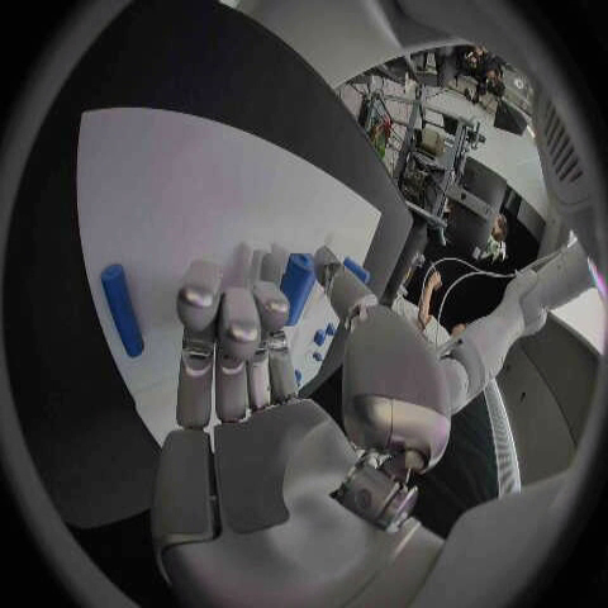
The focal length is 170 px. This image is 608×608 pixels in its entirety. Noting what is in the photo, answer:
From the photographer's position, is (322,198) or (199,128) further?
(322,198)

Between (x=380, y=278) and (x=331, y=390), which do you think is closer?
(x=380, y=278)

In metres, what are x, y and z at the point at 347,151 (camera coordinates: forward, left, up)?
(0.156, -0.054, 0.134)

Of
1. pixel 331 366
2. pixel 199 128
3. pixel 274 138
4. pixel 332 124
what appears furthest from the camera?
pixel 331 366

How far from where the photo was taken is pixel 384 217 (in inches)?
12.22

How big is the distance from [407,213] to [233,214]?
20.94 inches

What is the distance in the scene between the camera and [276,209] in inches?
5.12

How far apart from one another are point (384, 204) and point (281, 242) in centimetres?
24.8

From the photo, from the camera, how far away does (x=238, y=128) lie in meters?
0.082

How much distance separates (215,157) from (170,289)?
0.246 feet

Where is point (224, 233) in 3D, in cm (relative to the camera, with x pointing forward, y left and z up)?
(10.9, 5.2, 3.9)

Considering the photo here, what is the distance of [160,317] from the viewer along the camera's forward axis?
0.320ft

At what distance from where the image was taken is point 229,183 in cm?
9.5

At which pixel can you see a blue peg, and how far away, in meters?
(298, 286), 0.150 meters

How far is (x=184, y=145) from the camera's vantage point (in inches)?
2.56

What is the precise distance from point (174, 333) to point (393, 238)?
51.5 cm

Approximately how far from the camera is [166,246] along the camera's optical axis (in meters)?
0.083

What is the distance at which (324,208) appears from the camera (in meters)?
0.170
